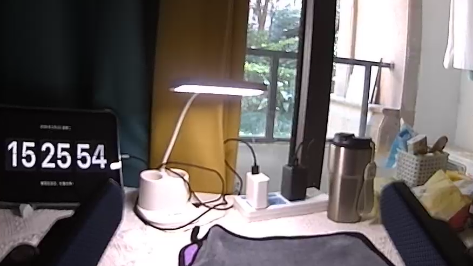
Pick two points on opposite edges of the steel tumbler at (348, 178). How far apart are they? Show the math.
Real span: about 6.8 cm
Endpoints: (328, 177), (365, 179)
Span in pixels = sqrt((365 - 328)^2 + (179 - 177)^2) = 37 px
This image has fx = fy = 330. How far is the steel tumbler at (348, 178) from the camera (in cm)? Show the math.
Depth = focal length * real span / span in pixels = 330 * 6.8 / 37 = 60.6 cm
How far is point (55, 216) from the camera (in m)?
0.465
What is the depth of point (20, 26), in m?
0.528
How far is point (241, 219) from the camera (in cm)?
57.9
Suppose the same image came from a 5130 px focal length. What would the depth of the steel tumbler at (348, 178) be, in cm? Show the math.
Depth = focal length * real span / span in pixels = 5130 * 6.8 / 37 = 942.8 cm
